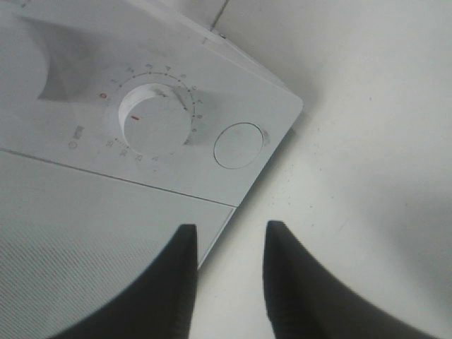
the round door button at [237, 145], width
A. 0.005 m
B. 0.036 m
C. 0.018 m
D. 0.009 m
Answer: B
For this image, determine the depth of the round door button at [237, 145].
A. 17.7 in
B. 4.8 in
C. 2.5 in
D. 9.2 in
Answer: D
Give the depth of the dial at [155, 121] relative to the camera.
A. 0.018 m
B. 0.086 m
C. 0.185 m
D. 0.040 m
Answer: C
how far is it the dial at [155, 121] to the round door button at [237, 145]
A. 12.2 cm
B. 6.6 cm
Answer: B
